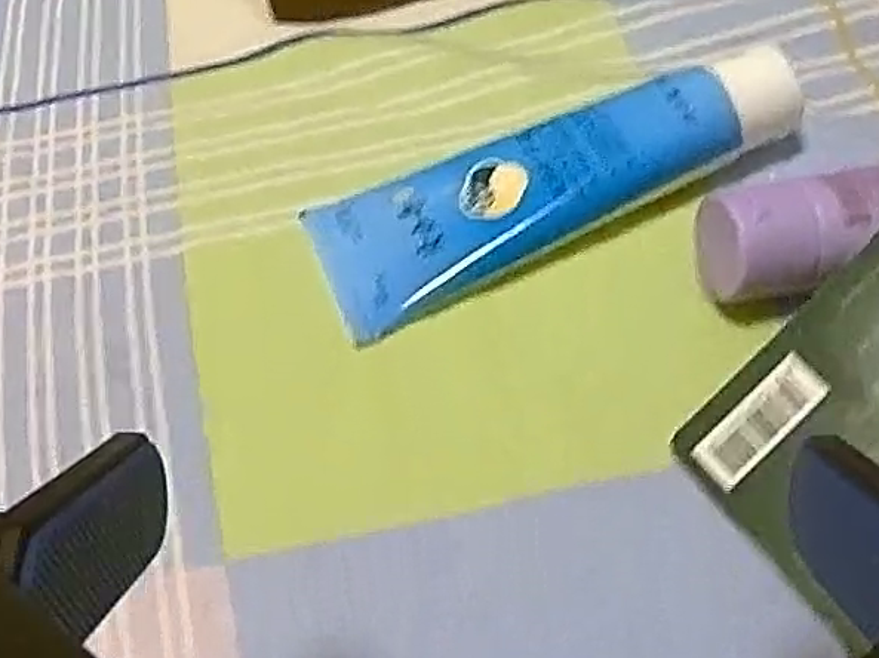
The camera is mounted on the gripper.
[request] Which side of the purple tube at <770, 234> needs a block so the blue tube at <415, 242> can't slide sideways into it, left or right, from the camera's view?
[reply] left
[request] If a strip of tape covers one side edge of the picture far enough to hide the purple tube at <770, 234> but not the blue tube at <415, 242>, which edge is it on: left or right?
[reply] right
